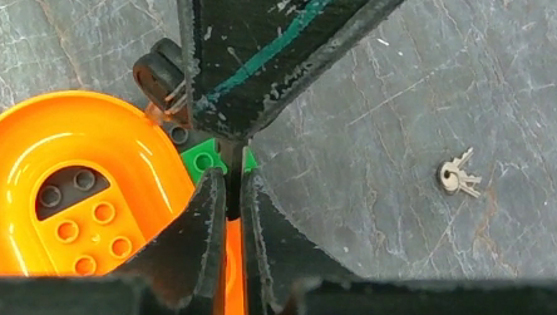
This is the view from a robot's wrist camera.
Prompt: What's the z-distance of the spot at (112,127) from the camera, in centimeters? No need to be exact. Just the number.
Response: 23

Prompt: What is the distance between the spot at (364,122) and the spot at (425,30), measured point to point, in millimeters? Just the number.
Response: 74

